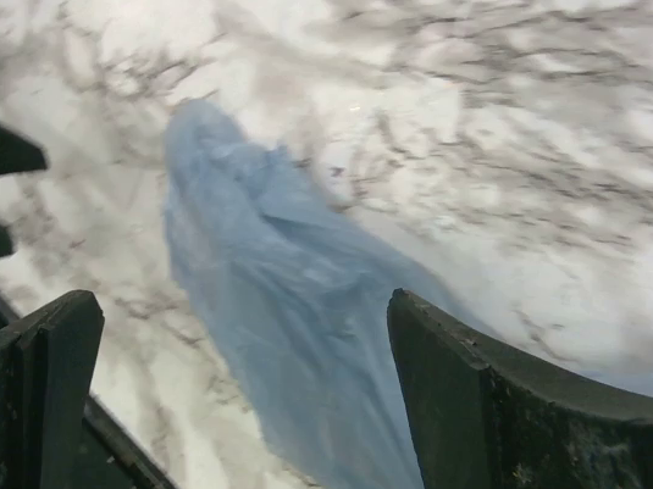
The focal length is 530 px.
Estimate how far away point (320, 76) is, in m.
0.288
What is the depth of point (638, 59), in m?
0.216
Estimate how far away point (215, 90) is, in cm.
32.3
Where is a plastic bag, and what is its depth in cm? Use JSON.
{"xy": [288, 277], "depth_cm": 25.6}
